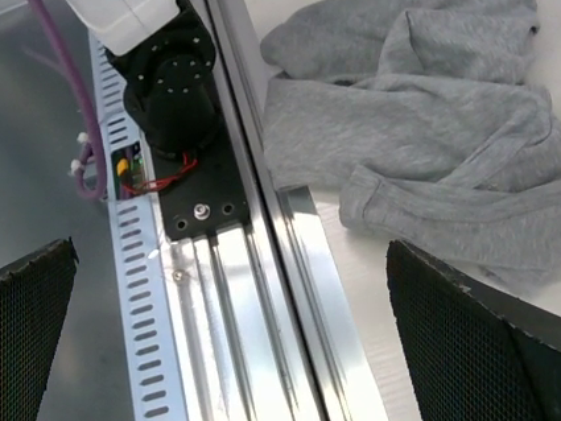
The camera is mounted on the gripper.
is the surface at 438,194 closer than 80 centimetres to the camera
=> yep
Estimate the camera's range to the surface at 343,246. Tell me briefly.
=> 39.1 centimetres or so.
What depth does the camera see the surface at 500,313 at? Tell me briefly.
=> Maybe 9.7 centimetres.
